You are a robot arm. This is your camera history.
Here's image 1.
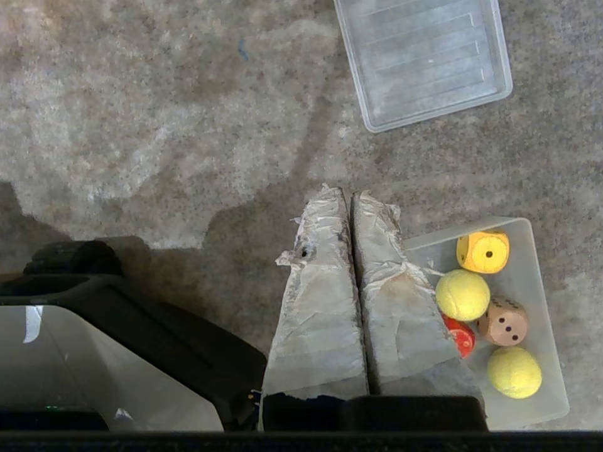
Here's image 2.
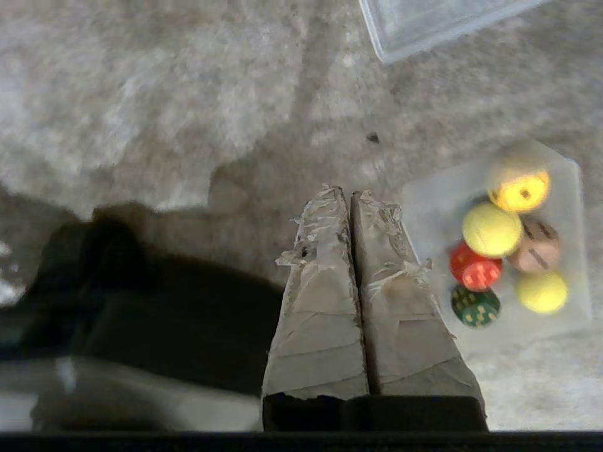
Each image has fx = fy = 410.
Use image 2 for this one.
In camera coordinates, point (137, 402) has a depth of 0.347 m.
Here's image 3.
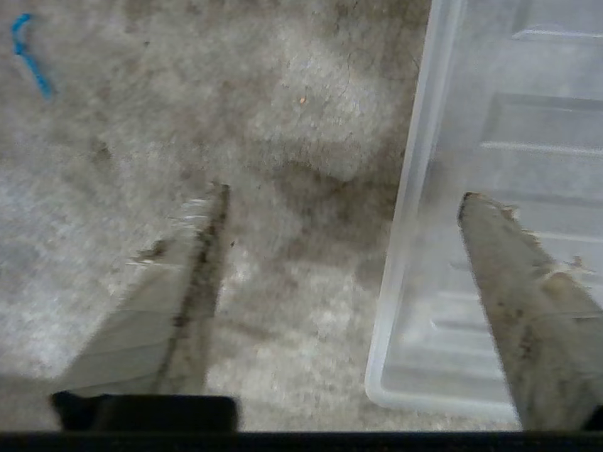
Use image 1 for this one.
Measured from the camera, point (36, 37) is 0.534 m away.
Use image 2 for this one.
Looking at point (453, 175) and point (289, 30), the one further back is point (453, 175).
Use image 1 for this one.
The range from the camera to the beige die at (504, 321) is 0.502 m.
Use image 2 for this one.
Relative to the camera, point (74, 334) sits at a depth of 0.337 m.
